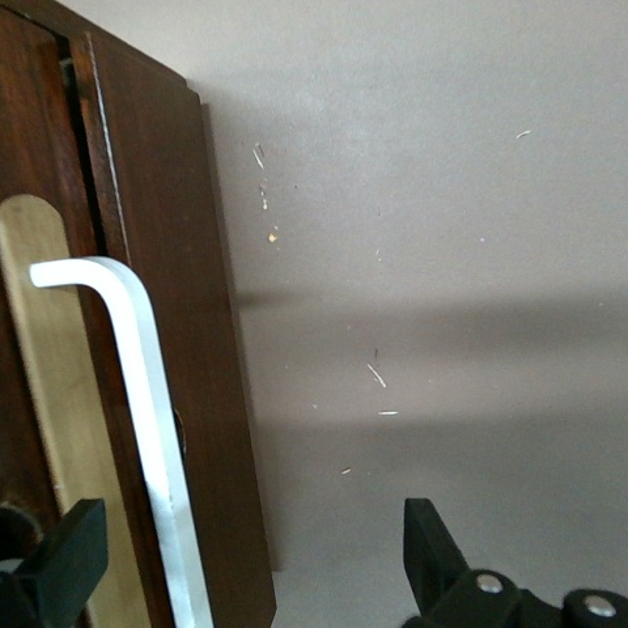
[INFO] range to the white U-shaped bar handle from gripper tips (inches): 3.1
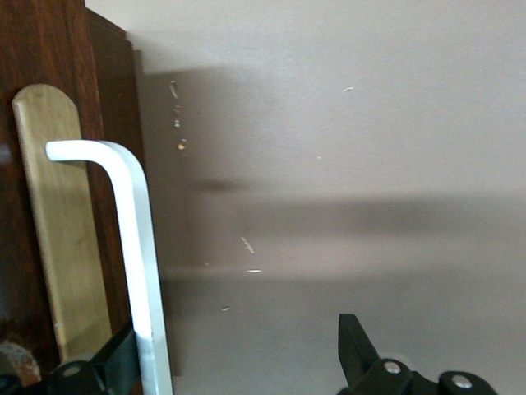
[INFO] range to the white U-shaped bar handle from gripper tips (inches): 3.8
